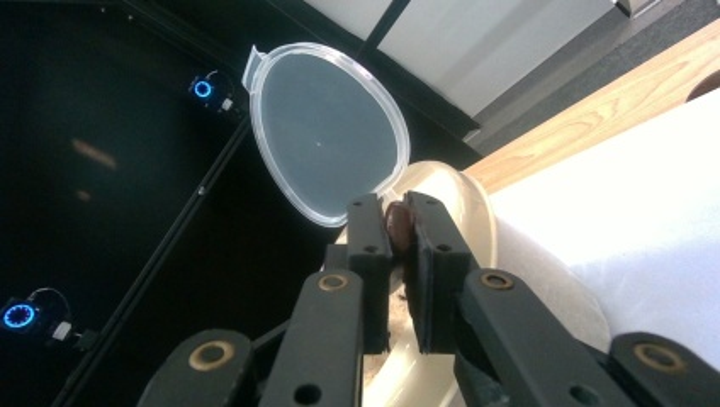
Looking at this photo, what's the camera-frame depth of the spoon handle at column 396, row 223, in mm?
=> 100mm.
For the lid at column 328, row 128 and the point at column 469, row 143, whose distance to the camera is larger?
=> The point at column 469, row 143.
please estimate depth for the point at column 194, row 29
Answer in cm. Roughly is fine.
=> 138cm.
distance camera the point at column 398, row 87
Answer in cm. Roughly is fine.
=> 183cm.
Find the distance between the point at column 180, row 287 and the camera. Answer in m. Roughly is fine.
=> 1.13m.
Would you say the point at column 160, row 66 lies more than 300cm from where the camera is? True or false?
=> False.
